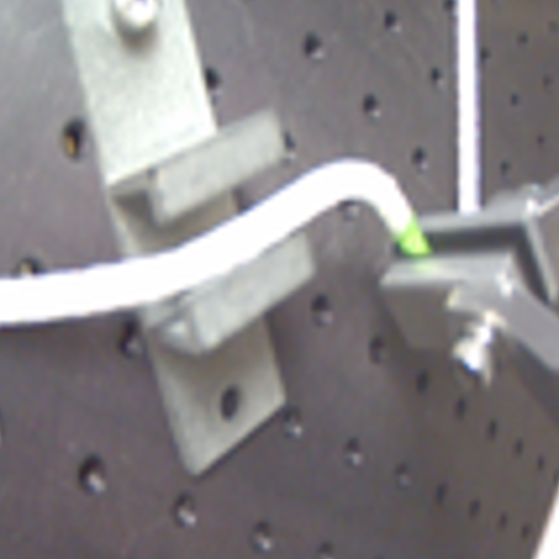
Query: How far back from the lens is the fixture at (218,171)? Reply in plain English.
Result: In this image, the depth of the fixture at (218,171) is roughly 10.2 centimetres.
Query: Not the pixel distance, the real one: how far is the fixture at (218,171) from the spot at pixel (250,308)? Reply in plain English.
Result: The distance of the fixture at (218,171) from the spot at pixel (250,308) is about 2.0 centimetres.
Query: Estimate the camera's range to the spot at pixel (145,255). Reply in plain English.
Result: The spot at pixel (145,255) lies at roughly 11.9 centimetres from the camera.
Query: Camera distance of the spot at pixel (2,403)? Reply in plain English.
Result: The distance between the lens and the spot at pixel (2,403) is 10.4 centimetres.
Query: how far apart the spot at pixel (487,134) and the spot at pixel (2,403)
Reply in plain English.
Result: Measured point to point, the spot at pixel (487,134) and the spot at pixel (2,403) are 18.1 centimetres apart.
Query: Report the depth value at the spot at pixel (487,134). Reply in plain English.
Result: Measured from the camera, the spot at pixel (487,134) is 20.3 centimetres away.
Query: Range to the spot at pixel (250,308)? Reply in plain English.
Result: Measured from the camera, the spot at pixel (250,308) is 10.5 centimetres away.
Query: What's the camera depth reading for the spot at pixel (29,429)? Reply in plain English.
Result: The spot at pixel (29,429) lies at roughly 10.7 centimetres from the camera.
